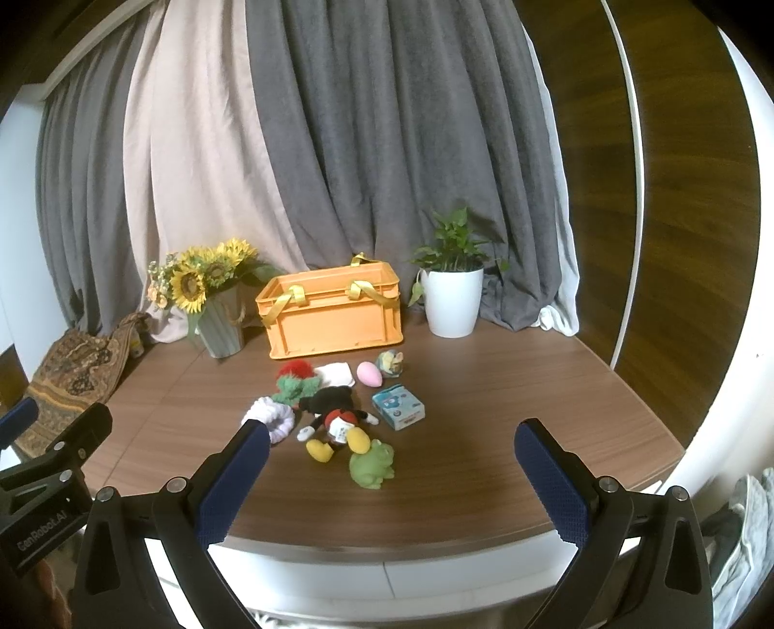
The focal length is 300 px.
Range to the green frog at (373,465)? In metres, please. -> That's 0.325 metres.
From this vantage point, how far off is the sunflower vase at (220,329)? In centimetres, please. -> The depth is 60.6 centimetres.
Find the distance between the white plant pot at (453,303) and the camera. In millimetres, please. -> I'd estimate 610 millimetres.
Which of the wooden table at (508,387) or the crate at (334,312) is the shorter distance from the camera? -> Pretty sure it's the wooden table.
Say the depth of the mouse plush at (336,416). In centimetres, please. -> Around 36.5 centimetres.
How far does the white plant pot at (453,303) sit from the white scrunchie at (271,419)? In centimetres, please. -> Roughly 41.5 centimetres.
